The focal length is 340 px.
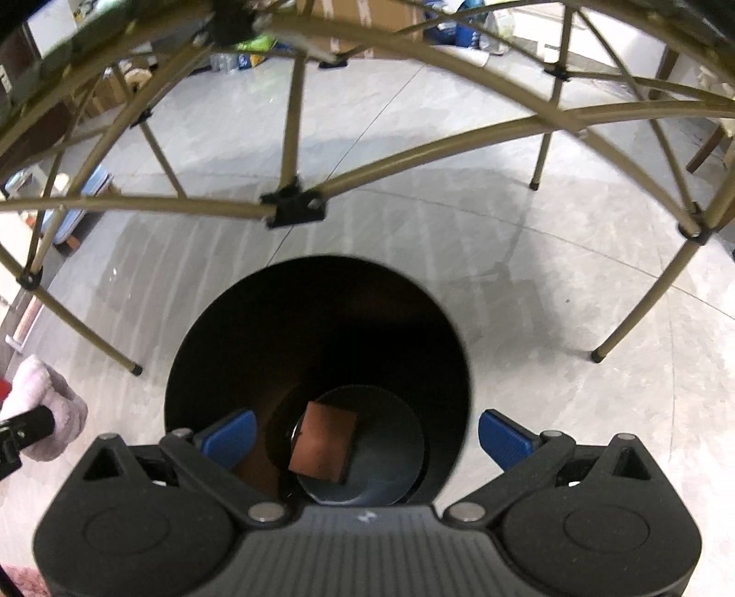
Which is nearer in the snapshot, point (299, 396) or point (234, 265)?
point (299, 396)

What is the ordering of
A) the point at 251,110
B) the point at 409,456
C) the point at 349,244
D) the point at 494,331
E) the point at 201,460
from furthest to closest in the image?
1. the point at 251,110
2. the point at 349,244
3. the point at 494,331
4. the point at 409,456
5. the point at 201,460

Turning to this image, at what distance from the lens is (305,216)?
244 millimetres

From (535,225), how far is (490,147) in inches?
11.84

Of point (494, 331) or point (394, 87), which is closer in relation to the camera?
point (494, 331)

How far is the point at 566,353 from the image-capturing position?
491mm

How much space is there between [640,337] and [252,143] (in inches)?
43.09

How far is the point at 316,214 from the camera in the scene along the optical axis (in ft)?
0.803

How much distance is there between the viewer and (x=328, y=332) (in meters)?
0.357

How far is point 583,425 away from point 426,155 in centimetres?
45.4

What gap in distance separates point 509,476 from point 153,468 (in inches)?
3.64

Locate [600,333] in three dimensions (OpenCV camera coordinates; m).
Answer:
(0.406, 0.003, 0.500)

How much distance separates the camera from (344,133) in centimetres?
83.9

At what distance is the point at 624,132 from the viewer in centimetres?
83.0

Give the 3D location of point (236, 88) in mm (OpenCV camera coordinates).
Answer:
(-606, -1116, 1185)

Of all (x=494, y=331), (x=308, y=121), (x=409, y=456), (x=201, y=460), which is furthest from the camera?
(x=308, y=121)

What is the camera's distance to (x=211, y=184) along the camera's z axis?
79.0 centimetres

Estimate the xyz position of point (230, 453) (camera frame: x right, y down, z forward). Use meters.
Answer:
(-0.047, 0.042, 0.105)

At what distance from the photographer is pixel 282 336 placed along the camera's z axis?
0.332 m

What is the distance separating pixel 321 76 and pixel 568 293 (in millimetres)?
1270

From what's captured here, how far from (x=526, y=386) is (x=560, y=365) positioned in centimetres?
7.3

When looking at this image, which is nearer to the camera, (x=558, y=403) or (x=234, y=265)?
(x=558, y=403)

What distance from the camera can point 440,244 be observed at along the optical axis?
61.3 centimetres
